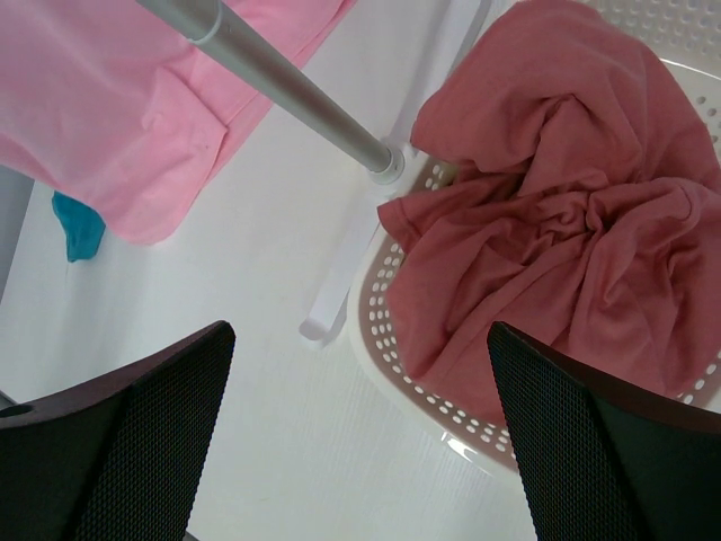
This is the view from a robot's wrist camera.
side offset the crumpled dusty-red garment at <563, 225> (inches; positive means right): +4.9
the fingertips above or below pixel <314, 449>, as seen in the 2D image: above
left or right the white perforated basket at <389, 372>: right
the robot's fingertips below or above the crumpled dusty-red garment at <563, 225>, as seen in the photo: below
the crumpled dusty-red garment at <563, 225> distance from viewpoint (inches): 10.6
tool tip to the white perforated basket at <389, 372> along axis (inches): 2.8
